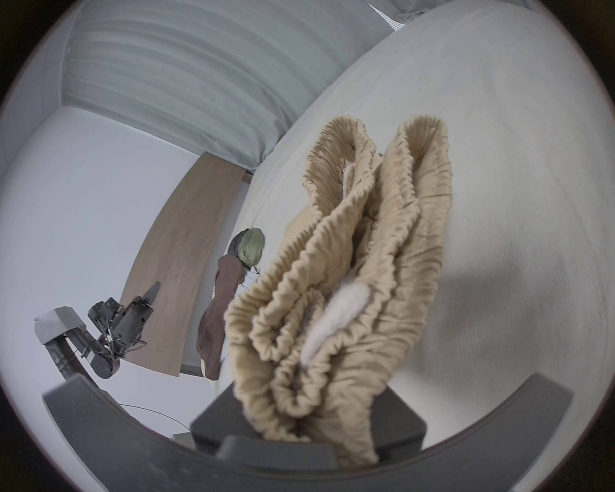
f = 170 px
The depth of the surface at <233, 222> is 1.083 m.
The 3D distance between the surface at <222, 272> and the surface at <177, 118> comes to 1.270 m.
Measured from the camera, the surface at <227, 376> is 0.352 m away.
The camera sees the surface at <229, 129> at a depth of 0.994 m.
